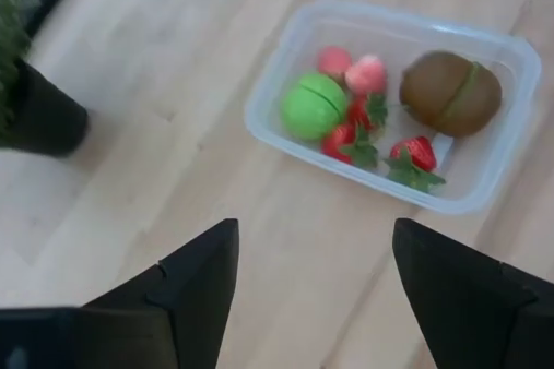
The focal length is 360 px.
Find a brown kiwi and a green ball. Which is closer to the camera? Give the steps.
Brown kiwi: pixel (450, 86), depth ≈ 22.6 cm
Green ball: pixel (314, 103), depth ≈ 26.0 cm
Comparison: 22.6 < 26.0
Closer to the camera: brown kiwi
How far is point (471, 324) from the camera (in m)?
0.069
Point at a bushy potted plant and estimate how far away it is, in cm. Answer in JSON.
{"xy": [3, 108], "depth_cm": 27.4}
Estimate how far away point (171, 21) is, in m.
0.382
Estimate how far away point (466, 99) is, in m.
0.223
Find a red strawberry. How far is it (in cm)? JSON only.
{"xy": [345, 145], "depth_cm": 25.5}
